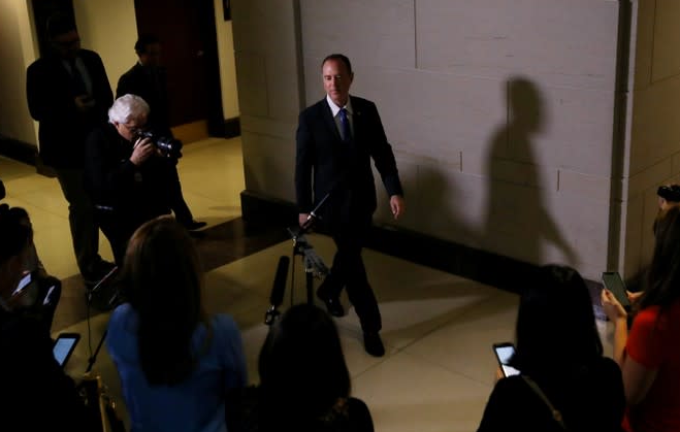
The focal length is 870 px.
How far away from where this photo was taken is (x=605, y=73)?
14.9ft

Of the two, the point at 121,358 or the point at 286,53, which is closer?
the point at 121,358

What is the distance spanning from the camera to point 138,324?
2.25 m

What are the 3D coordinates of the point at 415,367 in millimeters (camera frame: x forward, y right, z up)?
(4523, 392, -789)

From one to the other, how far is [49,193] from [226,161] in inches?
66.8

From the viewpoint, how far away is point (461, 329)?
4.90 m

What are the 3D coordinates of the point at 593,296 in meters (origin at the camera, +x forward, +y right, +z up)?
(4.97, 1.46, -0.46)

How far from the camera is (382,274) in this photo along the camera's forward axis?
5648mm

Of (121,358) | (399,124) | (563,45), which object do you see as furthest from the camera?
(399,124)

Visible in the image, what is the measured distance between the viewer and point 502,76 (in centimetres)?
496

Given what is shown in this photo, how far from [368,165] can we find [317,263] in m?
0.65

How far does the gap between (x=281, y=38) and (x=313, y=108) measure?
1565mm

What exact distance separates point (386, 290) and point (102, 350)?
1.73 metres

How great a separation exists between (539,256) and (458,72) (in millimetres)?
1191

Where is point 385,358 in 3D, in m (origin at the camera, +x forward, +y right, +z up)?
(4.63, 0.24, -0.76)

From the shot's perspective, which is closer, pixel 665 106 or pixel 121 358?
pixel 121 358

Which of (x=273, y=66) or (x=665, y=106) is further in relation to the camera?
(x=273, y=66)

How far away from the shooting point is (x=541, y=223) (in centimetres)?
505

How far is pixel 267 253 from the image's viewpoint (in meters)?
6.15

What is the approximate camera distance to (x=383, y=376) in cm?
445

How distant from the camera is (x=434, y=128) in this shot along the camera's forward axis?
5.37m

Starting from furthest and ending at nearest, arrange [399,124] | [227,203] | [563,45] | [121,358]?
[227,203] → [399,124] → [563,45] → [121,358]

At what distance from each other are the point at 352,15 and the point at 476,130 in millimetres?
1159
